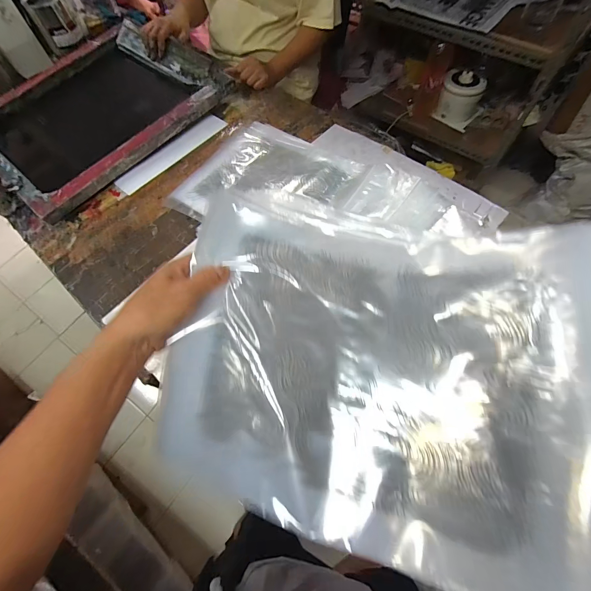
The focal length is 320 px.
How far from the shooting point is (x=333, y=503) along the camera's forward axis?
286 mm

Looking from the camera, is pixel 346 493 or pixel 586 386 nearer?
pixel 586 386

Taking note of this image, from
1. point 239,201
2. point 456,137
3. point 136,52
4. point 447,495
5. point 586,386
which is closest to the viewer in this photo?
point 586,386

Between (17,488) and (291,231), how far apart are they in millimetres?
328

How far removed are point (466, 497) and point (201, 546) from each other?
1181mm

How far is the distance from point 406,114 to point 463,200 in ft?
3.42

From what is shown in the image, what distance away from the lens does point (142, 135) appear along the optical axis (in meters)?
0.79

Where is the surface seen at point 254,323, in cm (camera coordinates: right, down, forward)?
(-4.2, 2.9, 32.6)

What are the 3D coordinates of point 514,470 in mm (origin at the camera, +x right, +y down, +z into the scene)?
(171, 136, 249)

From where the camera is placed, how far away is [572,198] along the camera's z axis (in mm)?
1423

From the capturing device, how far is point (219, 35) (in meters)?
1.05

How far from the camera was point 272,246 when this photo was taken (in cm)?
36.5

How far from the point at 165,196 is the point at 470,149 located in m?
1.32

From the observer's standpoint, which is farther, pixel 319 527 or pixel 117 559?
pixel 117 559

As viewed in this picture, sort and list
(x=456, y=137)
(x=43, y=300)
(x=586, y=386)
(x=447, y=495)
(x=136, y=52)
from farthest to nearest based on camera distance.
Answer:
(x=43, y=300), (x=456, y=137), (x=136, y=52), (x=447, y=495), (x=586, y=386)

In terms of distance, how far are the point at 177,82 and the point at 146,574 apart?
1493mm

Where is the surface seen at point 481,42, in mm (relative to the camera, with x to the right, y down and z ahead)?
(646, -877, 1108)

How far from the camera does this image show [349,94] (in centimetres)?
156.3

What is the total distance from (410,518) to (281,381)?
160 mm

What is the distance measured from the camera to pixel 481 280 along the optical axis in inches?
11.62

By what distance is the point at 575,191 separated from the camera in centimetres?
140.8

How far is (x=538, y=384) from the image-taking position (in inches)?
9.95
